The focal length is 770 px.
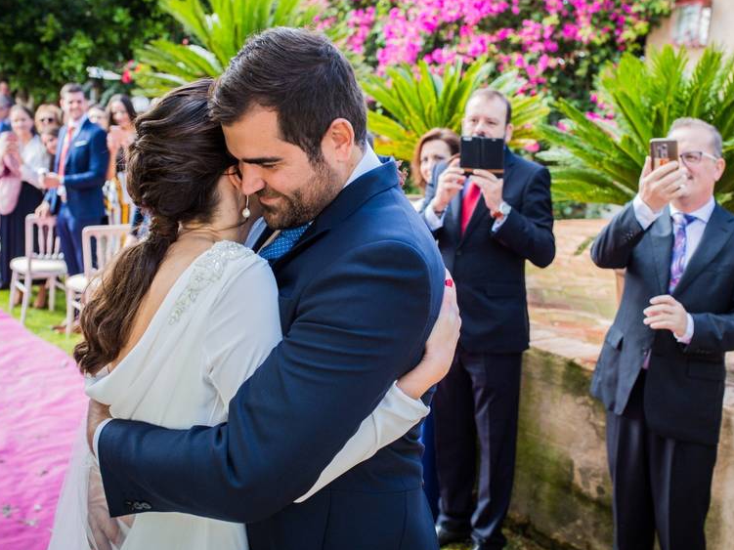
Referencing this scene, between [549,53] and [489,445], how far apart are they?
25.7 feet

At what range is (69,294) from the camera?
7.35m

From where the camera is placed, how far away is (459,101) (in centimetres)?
601

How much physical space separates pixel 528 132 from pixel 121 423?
4.89m

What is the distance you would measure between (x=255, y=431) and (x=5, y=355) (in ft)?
20.7

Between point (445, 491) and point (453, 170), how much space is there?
1701mm

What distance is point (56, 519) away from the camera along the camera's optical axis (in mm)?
2253

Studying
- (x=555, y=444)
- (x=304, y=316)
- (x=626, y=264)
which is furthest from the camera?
(x=555, y=444)

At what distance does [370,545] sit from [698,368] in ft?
6.23

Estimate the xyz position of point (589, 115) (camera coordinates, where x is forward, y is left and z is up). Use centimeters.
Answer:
(475, -140, 100)

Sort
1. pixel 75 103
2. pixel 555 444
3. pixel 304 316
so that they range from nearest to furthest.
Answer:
1. pixel 304 316
2. pixel 555 444
3. pixel 75 103

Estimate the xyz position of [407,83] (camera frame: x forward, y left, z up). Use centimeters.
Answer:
(595, -31, 150)

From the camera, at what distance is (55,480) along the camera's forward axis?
4.63 metres

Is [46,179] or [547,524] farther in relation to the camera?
[46,179]

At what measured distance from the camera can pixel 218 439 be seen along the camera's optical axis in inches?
56.5

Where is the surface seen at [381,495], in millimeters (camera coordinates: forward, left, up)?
(1656, -32, -475)

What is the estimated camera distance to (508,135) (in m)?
4.23

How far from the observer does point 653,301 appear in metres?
2.86

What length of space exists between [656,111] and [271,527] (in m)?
3.38

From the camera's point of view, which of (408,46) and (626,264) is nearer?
(626,264)

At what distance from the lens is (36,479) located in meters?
4.64

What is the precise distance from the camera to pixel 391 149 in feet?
20.3

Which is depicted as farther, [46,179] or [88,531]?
[46,179]
